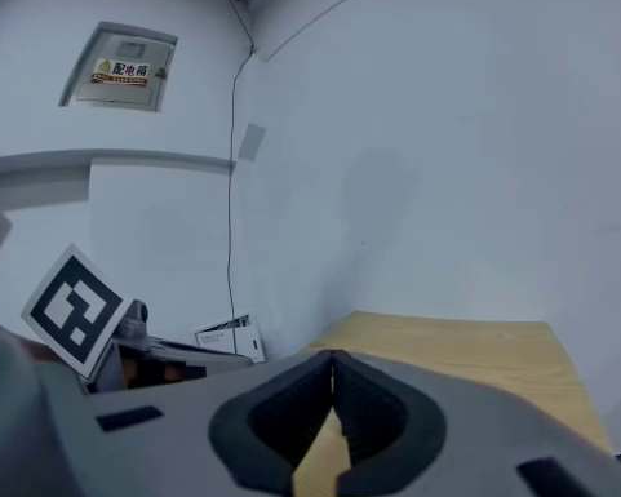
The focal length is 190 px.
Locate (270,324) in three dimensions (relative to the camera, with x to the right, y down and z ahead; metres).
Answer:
(-0.228, 0.421, 1.036)

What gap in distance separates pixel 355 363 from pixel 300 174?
2.590 feet

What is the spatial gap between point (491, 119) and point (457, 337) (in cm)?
56.8

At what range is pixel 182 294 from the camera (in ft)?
2.577

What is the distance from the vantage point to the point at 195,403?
52mm

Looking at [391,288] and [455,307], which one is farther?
[391,288]

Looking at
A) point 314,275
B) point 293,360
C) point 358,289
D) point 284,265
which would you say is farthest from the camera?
point 284,265

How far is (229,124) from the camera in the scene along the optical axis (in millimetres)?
890

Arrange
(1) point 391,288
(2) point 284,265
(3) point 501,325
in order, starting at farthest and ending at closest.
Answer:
(2) point 284,265 > (1) point 391,288 > (3) point 501,325

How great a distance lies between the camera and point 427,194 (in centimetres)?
47.2

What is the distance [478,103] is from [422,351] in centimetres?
64.9

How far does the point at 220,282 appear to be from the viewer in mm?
908

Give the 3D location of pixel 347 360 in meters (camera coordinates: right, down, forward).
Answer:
(0.018, 0.057, 0.089)

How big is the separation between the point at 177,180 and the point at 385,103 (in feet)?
2.926

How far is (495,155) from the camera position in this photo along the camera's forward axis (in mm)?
335

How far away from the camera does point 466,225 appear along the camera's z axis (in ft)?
1.345

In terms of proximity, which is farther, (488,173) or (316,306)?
(316,306)

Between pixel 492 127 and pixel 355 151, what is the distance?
41.4 centimetres

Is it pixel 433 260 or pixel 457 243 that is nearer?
pixel 457 243

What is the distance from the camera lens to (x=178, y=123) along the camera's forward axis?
0.735 meters

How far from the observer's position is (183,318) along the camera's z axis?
2.551 ft

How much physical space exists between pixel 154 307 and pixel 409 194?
1.045 meters

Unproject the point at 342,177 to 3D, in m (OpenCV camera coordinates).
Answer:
(0.109, -0.249, 0.651)
